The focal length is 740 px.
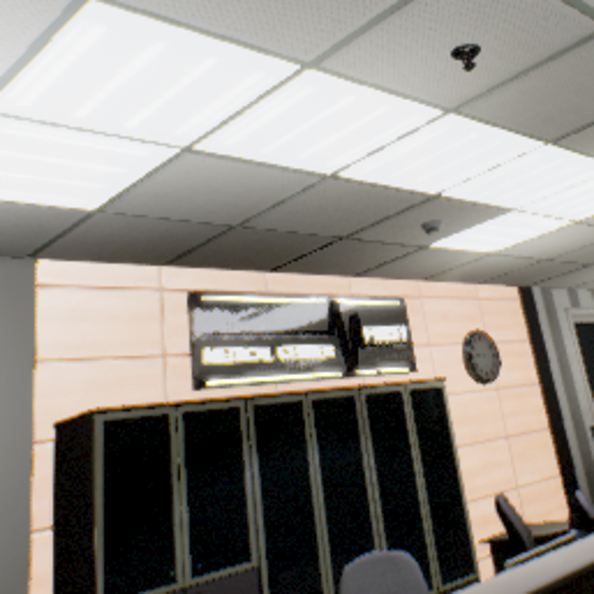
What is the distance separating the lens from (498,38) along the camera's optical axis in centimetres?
308

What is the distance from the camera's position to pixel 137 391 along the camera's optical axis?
18.9 ft

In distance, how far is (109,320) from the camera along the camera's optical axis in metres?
5.73

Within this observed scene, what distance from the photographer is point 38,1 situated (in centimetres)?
257

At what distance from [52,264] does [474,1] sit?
12.3ft

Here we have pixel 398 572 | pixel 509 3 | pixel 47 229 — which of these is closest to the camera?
pixel 509 3

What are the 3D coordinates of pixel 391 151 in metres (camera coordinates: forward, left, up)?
(4.27, -0.57, 0.87)

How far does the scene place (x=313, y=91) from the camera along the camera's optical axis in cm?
342

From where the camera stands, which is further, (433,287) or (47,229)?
(433,287)

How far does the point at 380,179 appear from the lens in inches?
186

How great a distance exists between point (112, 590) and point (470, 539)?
316cm

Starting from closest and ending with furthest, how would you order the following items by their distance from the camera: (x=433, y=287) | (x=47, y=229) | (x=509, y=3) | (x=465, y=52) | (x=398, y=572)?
(x=509, y=3)
(x=465, y=52)
(x=398, y=572)
(x=47, y=229)
(x=433, y=287)

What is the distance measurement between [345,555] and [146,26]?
4.29 meters

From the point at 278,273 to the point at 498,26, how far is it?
4.04 meters

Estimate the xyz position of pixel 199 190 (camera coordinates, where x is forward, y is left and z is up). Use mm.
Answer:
(4540, 559, 663)

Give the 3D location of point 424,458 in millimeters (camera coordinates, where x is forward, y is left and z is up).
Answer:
(6589, -1120, -1307)

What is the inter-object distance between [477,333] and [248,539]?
151 inches

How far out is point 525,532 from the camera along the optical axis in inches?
248

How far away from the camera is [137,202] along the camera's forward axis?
15.1ft

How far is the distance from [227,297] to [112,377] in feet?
3.63

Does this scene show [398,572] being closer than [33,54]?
No

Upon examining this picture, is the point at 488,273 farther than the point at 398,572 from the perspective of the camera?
Yes

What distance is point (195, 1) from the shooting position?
2.63 meters
